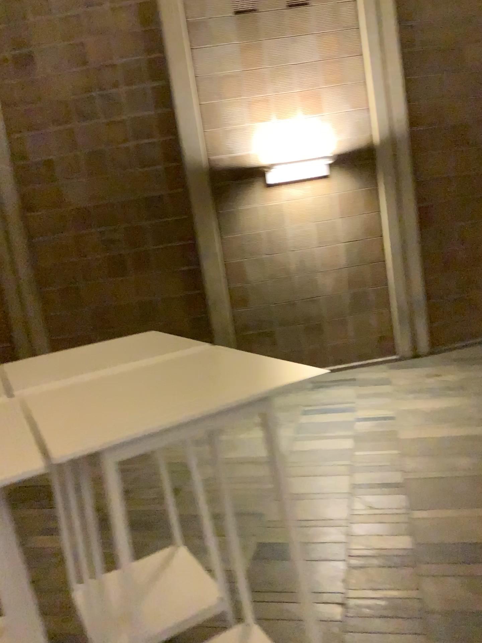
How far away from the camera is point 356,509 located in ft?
9.11

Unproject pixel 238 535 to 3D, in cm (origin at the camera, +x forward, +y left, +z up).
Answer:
(265, 1, -110)

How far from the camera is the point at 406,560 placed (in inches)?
91.7

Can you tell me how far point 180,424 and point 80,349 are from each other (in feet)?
3.07

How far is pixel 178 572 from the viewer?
1971 mm

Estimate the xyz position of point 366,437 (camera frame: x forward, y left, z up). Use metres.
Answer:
(3.69, -0.88, -0.85)

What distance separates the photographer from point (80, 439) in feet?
3.24

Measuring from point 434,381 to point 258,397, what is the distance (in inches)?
156

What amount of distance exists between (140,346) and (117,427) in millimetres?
755

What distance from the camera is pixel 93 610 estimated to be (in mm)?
1914

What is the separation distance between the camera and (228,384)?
3.97 feet

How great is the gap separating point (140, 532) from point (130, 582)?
93cm

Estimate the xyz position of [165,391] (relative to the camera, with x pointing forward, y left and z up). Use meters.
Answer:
(1.24, 0.17, -0.18)

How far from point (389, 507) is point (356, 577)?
59cm

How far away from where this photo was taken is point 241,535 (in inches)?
105

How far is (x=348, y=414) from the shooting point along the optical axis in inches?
165

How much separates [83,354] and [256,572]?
132 centimetres

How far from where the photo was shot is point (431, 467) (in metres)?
3.13
